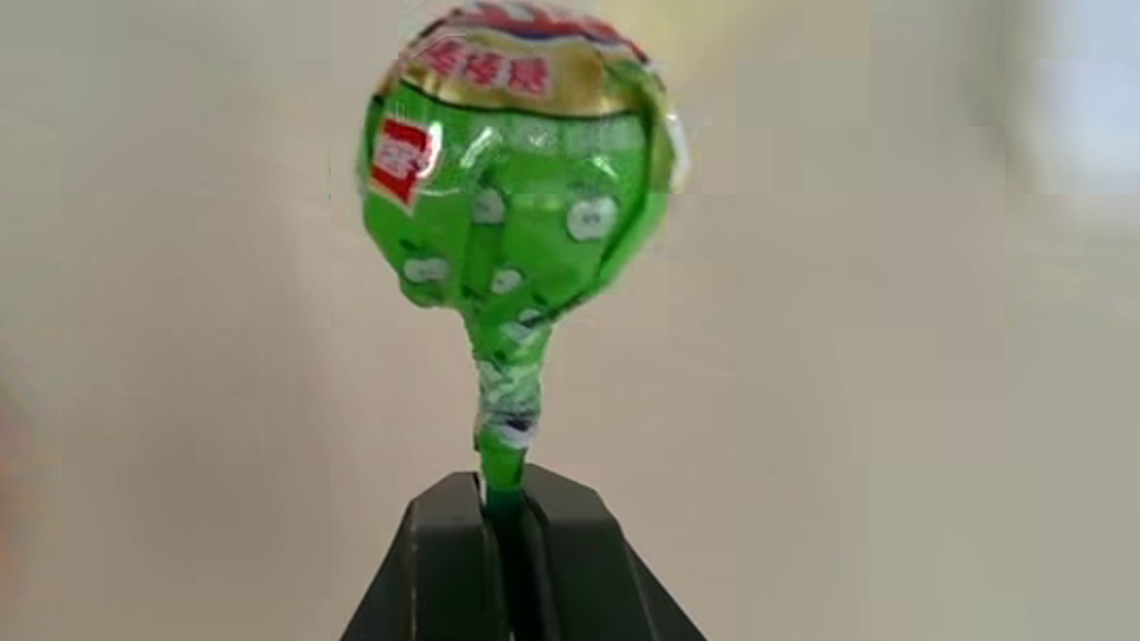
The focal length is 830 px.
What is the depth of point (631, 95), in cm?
7.8
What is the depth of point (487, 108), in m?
0.076
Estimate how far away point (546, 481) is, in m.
0.086
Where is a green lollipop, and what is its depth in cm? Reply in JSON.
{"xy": [517, 178], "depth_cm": 7.6}
